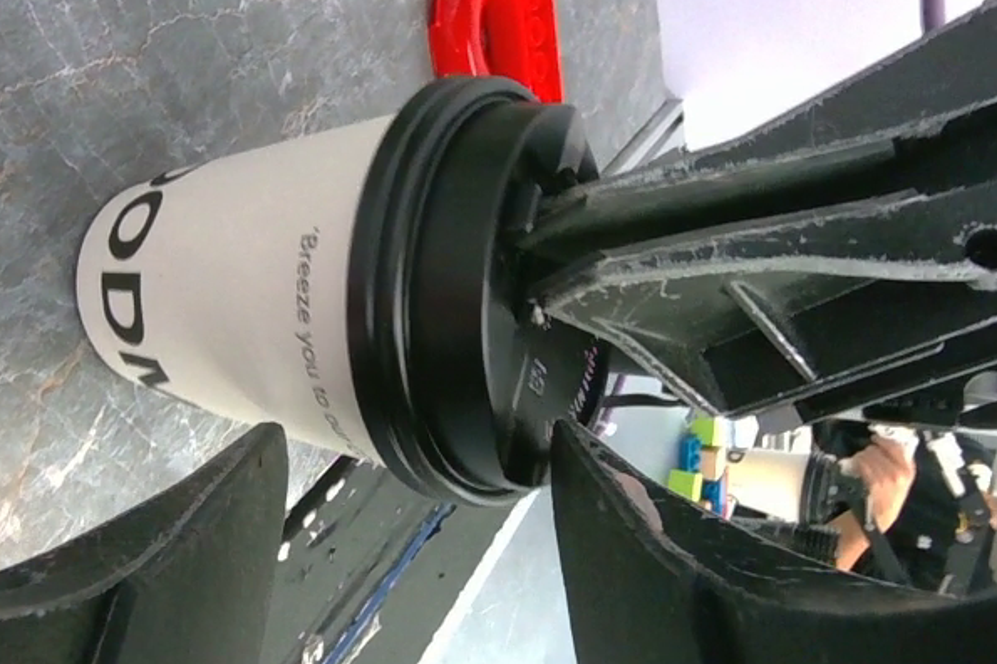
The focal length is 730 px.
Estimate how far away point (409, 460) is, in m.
0.131
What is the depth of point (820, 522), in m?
0.825
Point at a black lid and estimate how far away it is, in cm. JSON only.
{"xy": [475, 373], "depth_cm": 12.0}
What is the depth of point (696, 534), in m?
0.087
